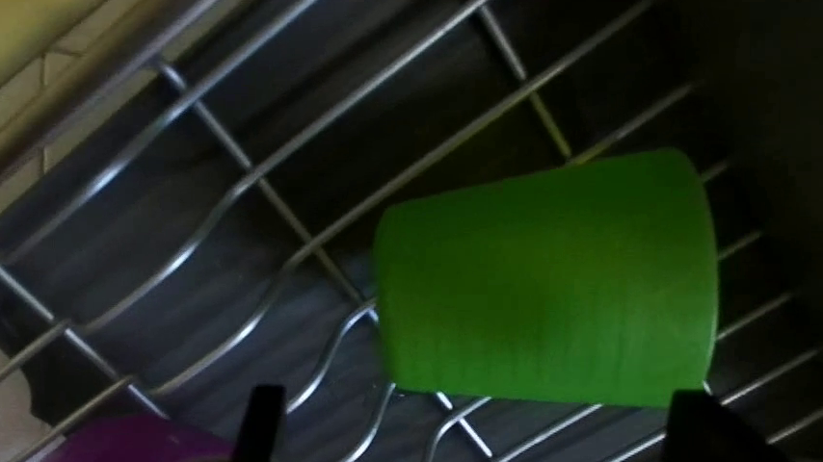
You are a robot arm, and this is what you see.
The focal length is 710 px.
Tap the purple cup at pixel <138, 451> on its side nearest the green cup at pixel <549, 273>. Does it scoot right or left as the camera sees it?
left

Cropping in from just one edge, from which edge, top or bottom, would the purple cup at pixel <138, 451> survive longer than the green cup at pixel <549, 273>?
top

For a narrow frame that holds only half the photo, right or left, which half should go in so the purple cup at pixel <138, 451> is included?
left

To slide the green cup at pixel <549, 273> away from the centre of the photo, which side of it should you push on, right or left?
left

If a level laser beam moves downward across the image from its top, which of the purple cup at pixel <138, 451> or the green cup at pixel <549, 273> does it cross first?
the green cup

